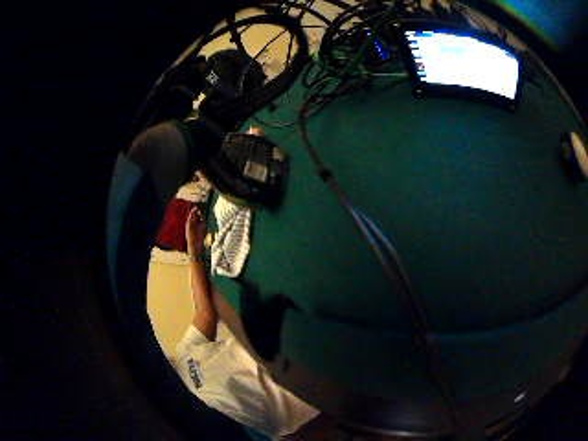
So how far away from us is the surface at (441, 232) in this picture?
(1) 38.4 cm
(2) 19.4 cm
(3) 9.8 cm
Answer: 3
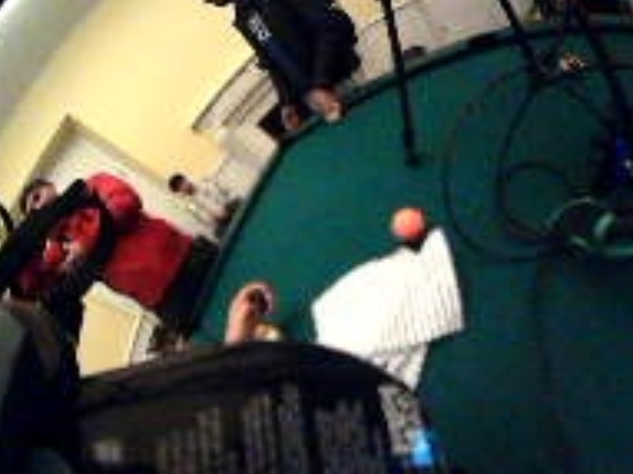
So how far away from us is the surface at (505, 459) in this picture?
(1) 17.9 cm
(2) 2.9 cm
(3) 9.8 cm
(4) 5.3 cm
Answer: 1
